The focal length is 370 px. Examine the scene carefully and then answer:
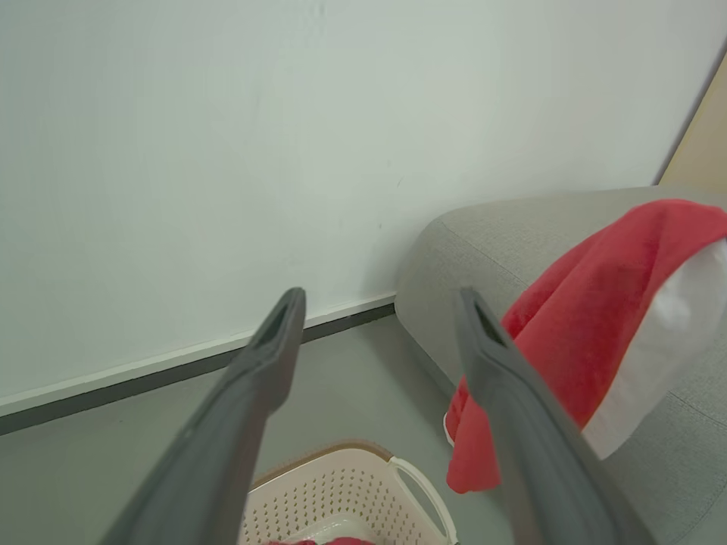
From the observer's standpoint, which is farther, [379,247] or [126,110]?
[379,247]

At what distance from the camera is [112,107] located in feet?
1.45

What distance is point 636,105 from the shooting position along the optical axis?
108.5cm

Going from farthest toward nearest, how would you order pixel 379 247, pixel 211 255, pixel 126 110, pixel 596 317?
pixel 379 247 → pixel 211 255 → pixel 126 110 → pixel 596 317

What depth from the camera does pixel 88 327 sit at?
54.6 cm

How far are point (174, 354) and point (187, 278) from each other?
0.496 ft

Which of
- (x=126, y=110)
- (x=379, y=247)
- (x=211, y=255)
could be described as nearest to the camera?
(x=126, y=110)

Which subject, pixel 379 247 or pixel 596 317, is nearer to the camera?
pixel 596 317

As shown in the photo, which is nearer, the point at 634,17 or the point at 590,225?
the point at 590,225

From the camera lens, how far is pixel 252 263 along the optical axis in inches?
25.56

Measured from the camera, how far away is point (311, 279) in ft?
2.44

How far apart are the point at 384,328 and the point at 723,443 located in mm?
637

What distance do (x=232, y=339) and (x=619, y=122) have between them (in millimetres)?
1225

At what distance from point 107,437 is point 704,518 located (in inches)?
31.62

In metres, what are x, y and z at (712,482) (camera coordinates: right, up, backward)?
(0.374, -0.225, -0.356)

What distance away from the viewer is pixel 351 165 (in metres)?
0.66

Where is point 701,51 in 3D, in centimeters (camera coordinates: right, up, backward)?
(111.0, 73.3, -114.9)

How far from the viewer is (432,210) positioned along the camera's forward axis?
0.83 m

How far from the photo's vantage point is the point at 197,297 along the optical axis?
2.047 feet

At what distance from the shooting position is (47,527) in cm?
45.0

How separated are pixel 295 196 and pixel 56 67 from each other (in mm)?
333

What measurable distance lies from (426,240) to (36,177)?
0.56 m

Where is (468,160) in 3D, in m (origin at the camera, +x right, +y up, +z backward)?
(0.229, 0.244, -0.814)
